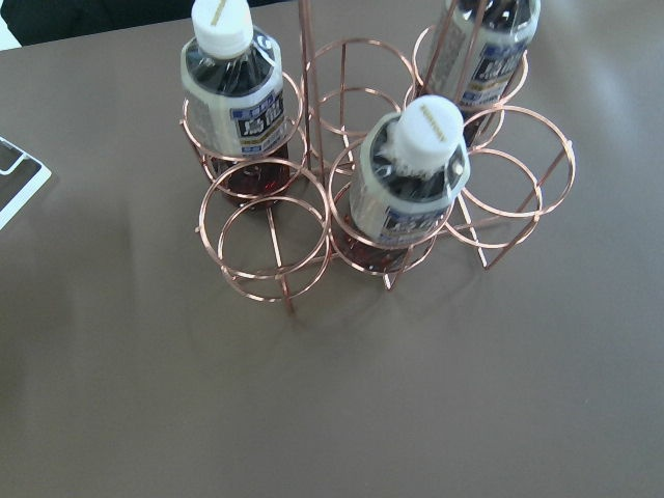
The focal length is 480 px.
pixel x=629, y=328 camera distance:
397 mm
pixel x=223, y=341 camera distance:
394 mm
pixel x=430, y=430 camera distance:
373 mm
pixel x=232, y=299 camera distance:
405 mm
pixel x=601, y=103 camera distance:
463 mm
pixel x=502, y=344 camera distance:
393 mm
